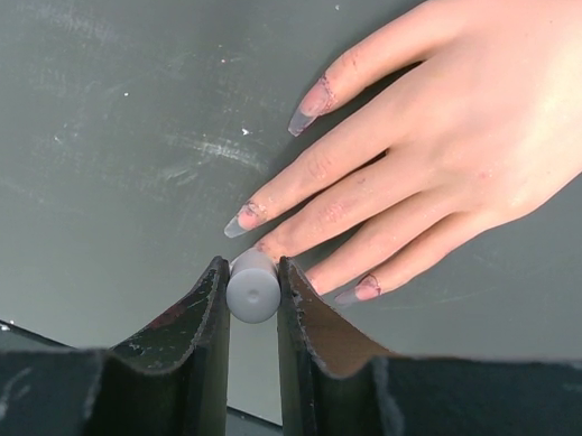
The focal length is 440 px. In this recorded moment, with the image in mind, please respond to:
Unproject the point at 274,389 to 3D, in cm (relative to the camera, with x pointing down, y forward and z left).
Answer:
(1.6, 4.2, 0.2)

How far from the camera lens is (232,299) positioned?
0.11 metres

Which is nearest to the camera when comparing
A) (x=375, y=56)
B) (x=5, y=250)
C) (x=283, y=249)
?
(x=375, y=56)

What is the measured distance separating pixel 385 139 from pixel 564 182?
0.07m

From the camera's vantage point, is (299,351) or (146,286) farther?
(146,286)

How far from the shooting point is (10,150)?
195 millimetres

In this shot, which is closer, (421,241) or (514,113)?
(514,113)

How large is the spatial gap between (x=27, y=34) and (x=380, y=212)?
0.17 meters

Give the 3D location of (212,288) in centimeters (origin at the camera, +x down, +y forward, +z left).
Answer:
(1.8, 11.3, 2.0)

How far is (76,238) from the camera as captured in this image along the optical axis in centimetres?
20.5

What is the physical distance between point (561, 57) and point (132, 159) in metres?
0.17

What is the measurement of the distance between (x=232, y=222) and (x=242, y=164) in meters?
0.03

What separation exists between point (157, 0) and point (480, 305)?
198mm

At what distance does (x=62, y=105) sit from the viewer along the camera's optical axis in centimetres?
19.0

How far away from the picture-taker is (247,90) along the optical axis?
0.614ft

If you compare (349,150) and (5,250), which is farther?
(5,250)

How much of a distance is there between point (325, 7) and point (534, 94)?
0.09 meters

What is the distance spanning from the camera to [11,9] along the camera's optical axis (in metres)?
0.18

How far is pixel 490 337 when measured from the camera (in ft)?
0.70

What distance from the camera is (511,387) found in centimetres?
3.4

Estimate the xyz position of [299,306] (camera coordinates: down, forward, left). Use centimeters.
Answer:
(2.0, 10.3, -0.2)

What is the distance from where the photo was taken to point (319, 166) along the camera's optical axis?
169mm

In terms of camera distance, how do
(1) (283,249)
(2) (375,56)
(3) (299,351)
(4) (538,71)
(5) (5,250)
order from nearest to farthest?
(3) (299,351) < (4) (538,71) < (2) (375,56) < (1) (283,249) < (5) (5,250)
